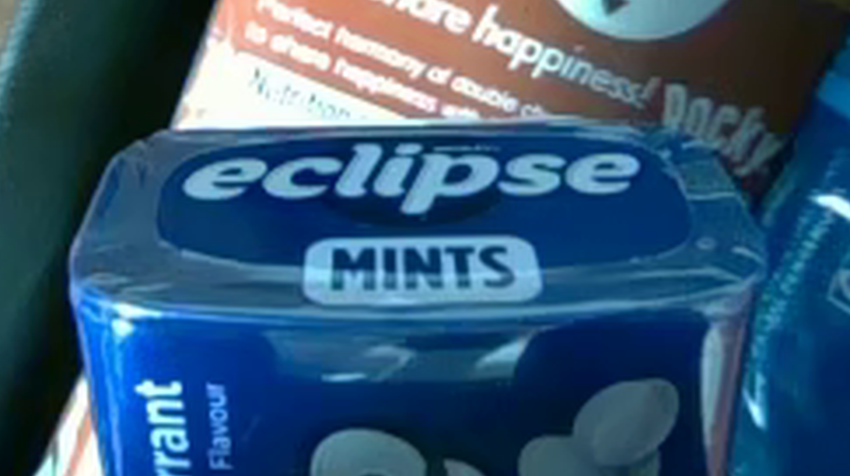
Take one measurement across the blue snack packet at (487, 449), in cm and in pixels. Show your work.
Physical size ≈ 3.8 cm
Opposite edges: (103, 449), (725, 449)
Apparent size = 725 − 103 = 622 px
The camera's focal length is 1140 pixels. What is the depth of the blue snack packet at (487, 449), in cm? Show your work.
Depth = focal length × physical size ÷ apparent size = 1140 × 3.8 ÷ 622 = 7.0 cm
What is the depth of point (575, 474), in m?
0.07
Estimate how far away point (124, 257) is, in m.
0.07
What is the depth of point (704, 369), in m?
0.07
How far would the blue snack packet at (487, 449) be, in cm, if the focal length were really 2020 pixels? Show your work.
Depth = focal length × physical size ÷ apparent size = 2020 × 3.8 ÷ 622 = 12.3 cm
